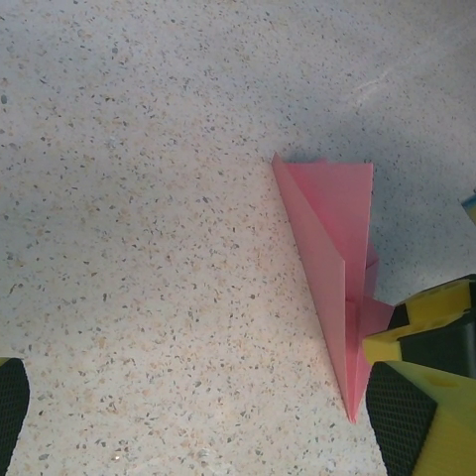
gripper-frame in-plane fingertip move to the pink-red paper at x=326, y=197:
0.090 m to the right, 0.025 m down
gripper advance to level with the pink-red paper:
0.187 m
